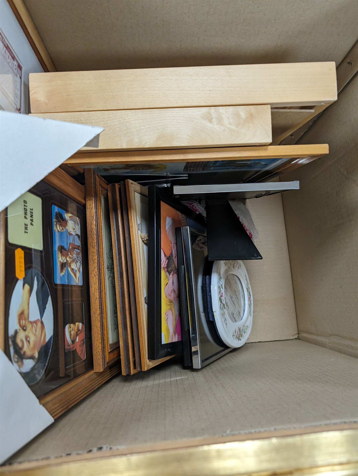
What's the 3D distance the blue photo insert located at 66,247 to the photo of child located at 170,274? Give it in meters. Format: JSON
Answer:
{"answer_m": 0.186}
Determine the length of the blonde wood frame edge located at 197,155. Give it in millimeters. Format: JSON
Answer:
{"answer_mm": 351}
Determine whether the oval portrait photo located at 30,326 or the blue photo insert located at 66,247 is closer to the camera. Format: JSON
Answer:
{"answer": "oval portrait photo"}
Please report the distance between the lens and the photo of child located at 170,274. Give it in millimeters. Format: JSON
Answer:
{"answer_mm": 666}
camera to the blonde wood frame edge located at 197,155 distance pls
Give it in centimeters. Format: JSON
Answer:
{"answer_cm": 54.2}
